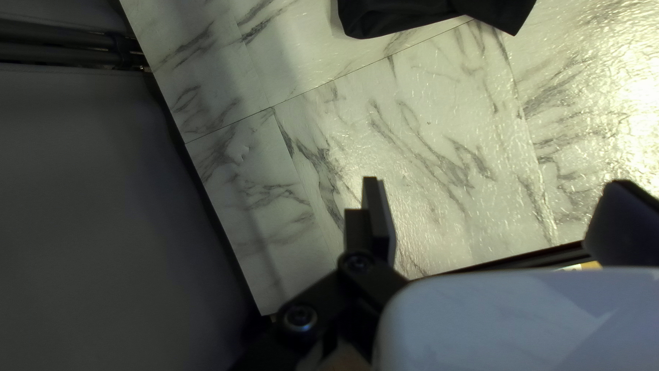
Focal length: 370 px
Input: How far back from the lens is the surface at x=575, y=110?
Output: Approximately 44.0 centimetres
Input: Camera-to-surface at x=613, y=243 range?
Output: Approximately 13.4 centimetres
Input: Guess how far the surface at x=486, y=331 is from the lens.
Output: Approximately 6.6 centimetres
